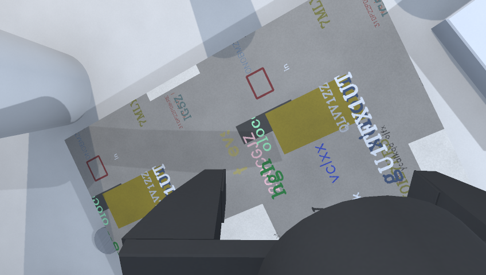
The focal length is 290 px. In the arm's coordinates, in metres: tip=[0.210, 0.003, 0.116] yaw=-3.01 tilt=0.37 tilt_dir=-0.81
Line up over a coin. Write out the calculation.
Coin: at (104, 242)
Going straight down, the gripper lands at: (314, 163)
Offset right in the picture ≈ -0.151 m
Offset up in the picture ≈ -0.069 m
Picture right, in the arm's axes = (cos(yaw), sin(yaw)) = (cos(-3.01), sin(-3.01)) = (-0.991, -0.131)
Picture up, in the arm's axes = (-sin(yaw), cos(yaw)) = (0.131, -0.991)
Move = offset right · picture right + offset up · picture up = -0.151 · (-0.991, -0.131) + (-0.069) · (0.131, -0.991) = (0.141, 0.088) m
Target = tip + move = (0.210, 0.003) + (0.141, 0.088) = (0.351, 0.091) m
Distance to move = √(0.141² + 0.088²) = 0.166 m
Lined up before the move (within 0.02 m)? 0.166 ≥ 0.02, so no
